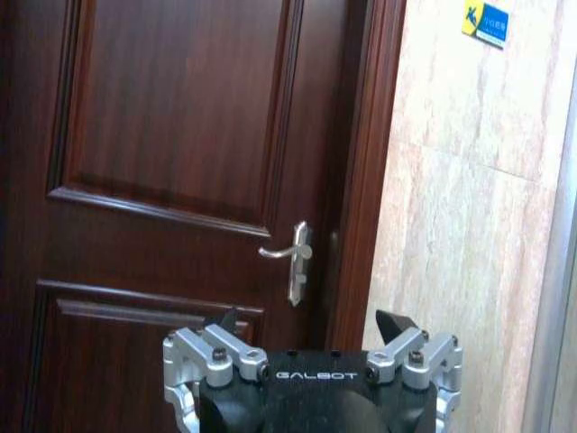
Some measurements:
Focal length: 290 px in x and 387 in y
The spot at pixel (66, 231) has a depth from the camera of 59 cm.
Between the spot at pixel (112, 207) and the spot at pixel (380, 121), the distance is 57 cm.
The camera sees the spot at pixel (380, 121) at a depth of 61 cm.
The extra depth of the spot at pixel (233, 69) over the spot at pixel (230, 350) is 51 cm.
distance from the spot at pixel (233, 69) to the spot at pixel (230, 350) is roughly 60 cm
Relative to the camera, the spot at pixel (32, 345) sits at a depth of 58 cm.
